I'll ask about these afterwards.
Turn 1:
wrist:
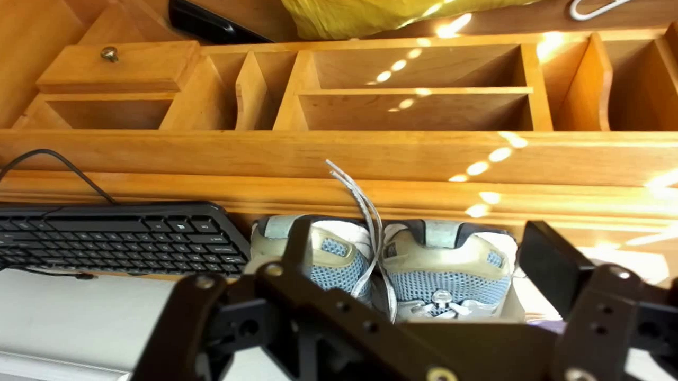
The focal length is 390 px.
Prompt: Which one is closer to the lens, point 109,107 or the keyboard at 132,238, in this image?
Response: The keyboard at 132,238.

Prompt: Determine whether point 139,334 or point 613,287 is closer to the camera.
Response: Point 613,287.

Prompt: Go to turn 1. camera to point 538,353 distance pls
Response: Around 85 mm.

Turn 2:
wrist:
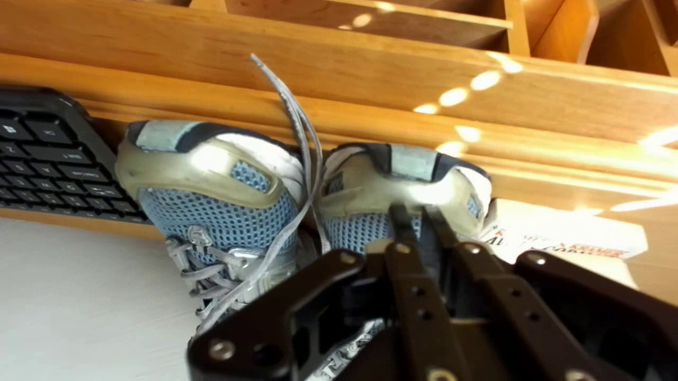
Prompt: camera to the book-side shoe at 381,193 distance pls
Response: Around 178 mm.

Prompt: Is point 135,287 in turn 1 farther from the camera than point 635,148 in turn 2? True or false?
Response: True.

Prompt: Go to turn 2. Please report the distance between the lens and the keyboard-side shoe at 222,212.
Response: Around 193 mm.

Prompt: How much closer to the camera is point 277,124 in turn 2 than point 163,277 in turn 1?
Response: 330 mm.

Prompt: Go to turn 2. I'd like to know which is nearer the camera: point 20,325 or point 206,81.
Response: Point 206,81.

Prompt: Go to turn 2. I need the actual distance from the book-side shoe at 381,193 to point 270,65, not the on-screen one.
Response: Around 120 mm.

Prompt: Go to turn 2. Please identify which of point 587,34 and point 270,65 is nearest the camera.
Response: Point 270,65.

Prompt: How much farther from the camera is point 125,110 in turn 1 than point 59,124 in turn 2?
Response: 309 mm.

